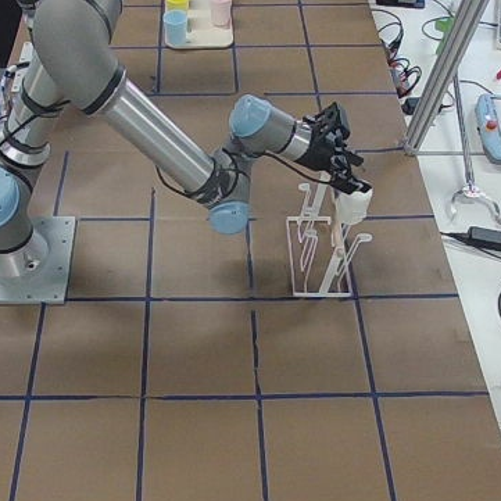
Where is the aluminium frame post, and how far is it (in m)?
(464, 27), 1.100 m
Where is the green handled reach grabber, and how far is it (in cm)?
(469, 189), 141.9 cm
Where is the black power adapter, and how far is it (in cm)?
(498, 239), 133.2 cm
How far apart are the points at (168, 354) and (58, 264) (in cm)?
35.4
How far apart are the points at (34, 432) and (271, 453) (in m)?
0.475
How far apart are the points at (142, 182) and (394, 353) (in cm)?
76.6
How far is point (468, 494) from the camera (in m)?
0.957
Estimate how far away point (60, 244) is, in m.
1.245
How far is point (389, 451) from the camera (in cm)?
99.9
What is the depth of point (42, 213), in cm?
130.0
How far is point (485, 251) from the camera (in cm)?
133.0
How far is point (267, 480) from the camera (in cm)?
97.7
